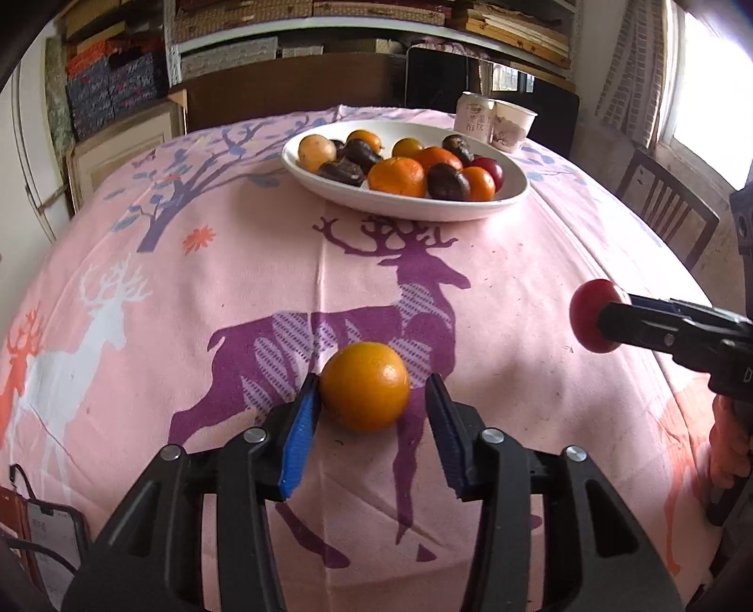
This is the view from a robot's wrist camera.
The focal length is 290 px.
In 'from the camera, the small orange at pixel (364, 387) is on the ___ of the paper cup at pixel (511, 124)', which option is incorrect, left or right? Answer: right
If a laser pointer's dot moved from the small orange at pixel (364, 387) to the paper cup at pixel (511, 124) on a screen displaying this picture, would it travel right or left? Answer: right
Which direction should the paper cup at pixel (511, 124) be pushed, toward the camera or away from the camera, so it ends up the same distance from the lens as the small orange at pixel (364, 387)? Answer: toward the camera
